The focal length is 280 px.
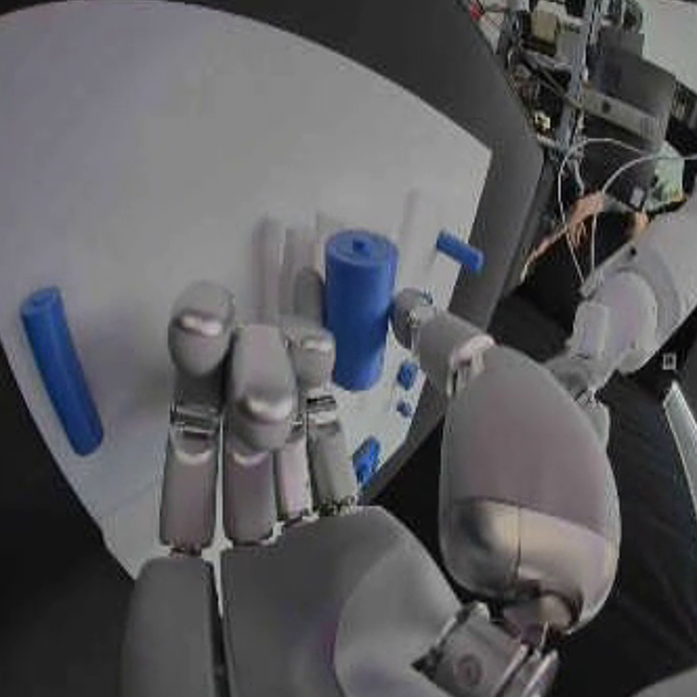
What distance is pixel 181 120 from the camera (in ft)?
0.252

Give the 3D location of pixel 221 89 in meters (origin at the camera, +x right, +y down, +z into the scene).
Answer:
(-0.047, -0.075, 0.081)

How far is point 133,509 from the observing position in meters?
0.122

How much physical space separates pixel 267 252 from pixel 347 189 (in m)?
0.054

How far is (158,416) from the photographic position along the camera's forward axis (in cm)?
11.8

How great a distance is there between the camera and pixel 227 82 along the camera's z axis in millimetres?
81

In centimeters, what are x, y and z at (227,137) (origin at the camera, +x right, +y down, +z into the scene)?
(-4.7, -6.4, 9.1)

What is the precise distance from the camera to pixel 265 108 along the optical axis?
9.6 cm

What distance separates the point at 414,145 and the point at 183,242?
0.151m

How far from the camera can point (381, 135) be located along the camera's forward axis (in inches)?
5.72

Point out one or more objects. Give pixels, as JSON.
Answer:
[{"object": "blue peg", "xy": [61, 372]}]

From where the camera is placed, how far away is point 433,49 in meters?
0.142

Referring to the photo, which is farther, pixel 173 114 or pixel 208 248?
pixel 208 248

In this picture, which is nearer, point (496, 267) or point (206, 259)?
point (206, 259)

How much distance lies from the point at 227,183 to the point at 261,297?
0.161 feet

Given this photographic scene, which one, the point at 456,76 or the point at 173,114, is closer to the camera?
the point at 173,114

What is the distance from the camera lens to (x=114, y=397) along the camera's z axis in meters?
0.097

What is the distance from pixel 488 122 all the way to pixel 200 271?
0.954 ft
